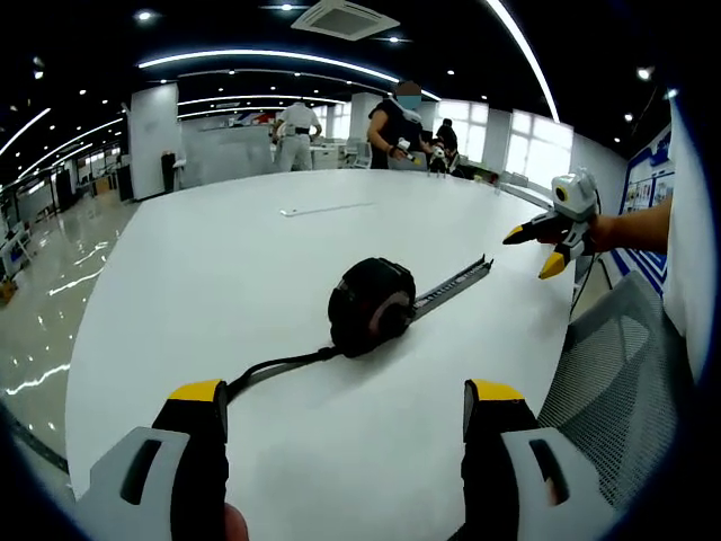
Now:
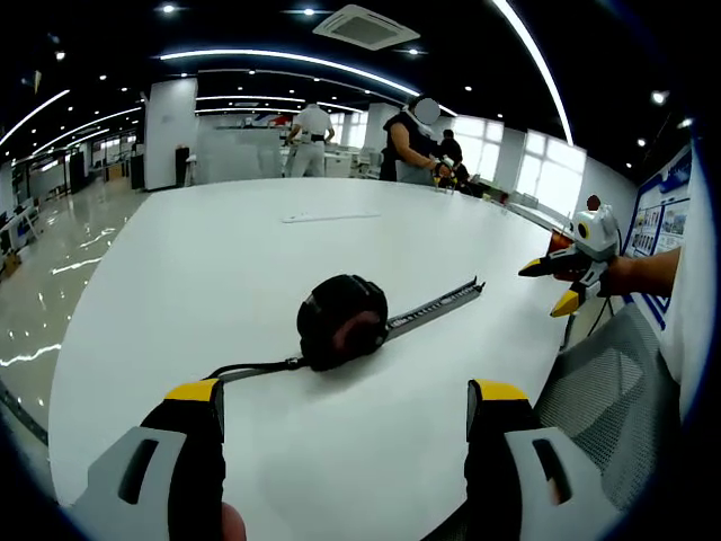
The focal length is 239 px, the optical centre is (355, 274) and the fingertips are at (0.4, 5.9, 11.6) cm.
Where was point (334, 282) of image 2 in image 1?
[363, 266]
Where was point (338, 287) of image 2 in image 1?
[369, 271]
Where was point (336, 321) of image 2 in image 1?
[370, 305]
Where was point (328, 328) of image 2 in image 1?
[363, 312]
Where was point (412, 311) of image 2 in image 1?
[431, 291]
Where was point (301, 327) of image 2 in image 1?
[332, 314]
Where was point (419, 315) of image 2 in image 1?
[438, 294]
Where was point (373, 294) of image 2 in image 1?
[403, 275]
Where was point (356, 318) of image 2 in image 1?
[389, 300]
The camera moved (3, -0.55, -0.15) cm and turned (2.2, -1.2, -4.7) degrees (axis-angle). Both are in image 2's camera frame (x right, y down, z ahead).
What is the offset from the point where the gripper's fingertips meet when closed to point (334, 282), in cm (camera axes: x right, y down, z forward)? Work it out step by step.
Match in image 1: (363, 266)
Lens distortion: small
Without the rotation = (363, 266) rotated by (-2.2, 1.2, 4.7) degrees = (368, 276)
Shift in x = 368 - 334 = 34 px
Pixels from centre = 368 - 355 = 13 px
Depth = (focal length × move right - pixels from centre × move ahead) / shift = (239 × 3 - 13 × (-0.15)) / 34 = (717 - (-1.95)) / 34 = 718.95 / 34 = 21.1 cm
Right of the camera = (x - centre x) × depth / focal length = (334 - 355) × 21.1 / 239 = -1.9 cm
Down from the camera = (y - centre y) × depth / focal length = (282 - 274) × 21.1 / 239 = 0.7 cm
Offset = (right, down, depth) - fingertips = (-1.9, 0.7, 21.1) - (0.4, 5.9, 11.6) = (-2.3, -5.2, 9.5) cm
If I closed now, would that point be between the fingertips? no
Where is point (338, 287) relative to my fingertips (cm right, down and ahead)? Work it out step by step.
Match in image 1: (369, 271)
Lens distortion: small
Without the rotation = (369, 271) rotated by (-2.2, 1.2, 4.7) degrees = (374, 282)
Shift in x = 374 - 338 = 36 px
Pixels from centre = 374 - 355 = 19 px
Depth = (focal length × move right - pixels from centre × move ahead) / shift = (239 × 3 - 19 × (-0.15)) / 36 = (717 - (-2.85)) / 36 = 719.85 / 36 = 20.0 cm
Right of the camera = (x - centre x) × depth / focal length = (338 - 355) × 20.0 / 239 = -1.4 cm
Down from the camera = (y - centre y) × depth / focal length = (287 - 274) × 20.0 / 239 = 1.1 cm
Offset = (right, down, depth) - fingertips = (-1.4, 1.1, 20.0) - (0.4, 5.9, 11.6) = (-1.8, -4.8, 8.4) cm
If I closed now, would that point be between the fingertips? no
